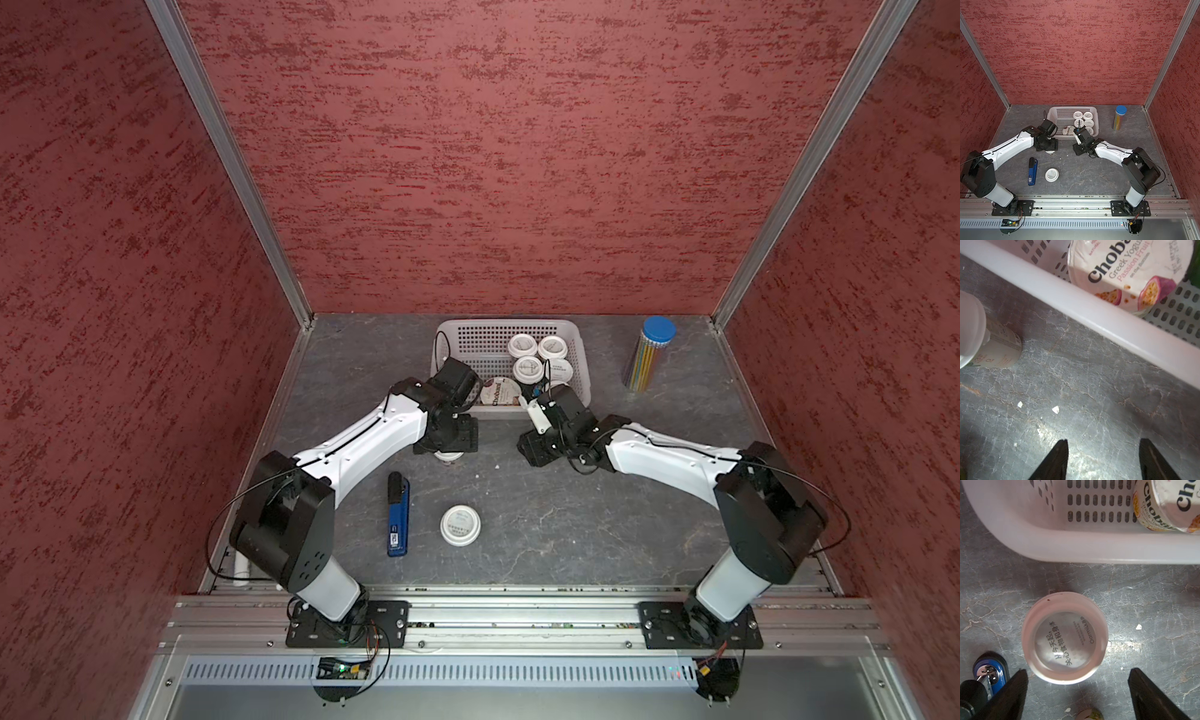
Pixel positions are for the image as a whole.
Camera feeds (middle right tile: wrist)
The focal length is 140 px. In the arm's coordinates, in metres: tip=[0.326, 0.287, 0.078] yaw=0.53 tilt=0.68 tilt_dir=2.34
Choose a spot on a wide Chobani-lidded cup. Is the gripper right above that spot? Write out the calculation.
Wide Chobani-lidded cup: at (1128, 267)
Going straight down, the gripper lands at: (1113, 428)
Gap right in the image ≈ 0.019 m
Gap up in the image ≈ 0.126 m
Image right, in the arm's axes = (cos(yaw), sin(yaw)) = (cos(0.53), sin(0.53)) = (0.863, 0.506)
Image up, in the arm's axes = (-sin(yaw), cos(yaw)) = (-0.506, 0.863)
Move = gap right × image right + gap up × image up = 0.019 × (0.863, 0.506) + 0.126 × (-0.506, 0.863) = (-0.047, 0.118) m
New position = tip + move = (0.326, 0.287) + (-0.047, 0.118) = (0.279, 0.405) m
Distance to move = √((-0.047)² + 0.118²) = 0.127 m
Lined up (within 0.02 m)? 0.127 ≥ 0.02, so no
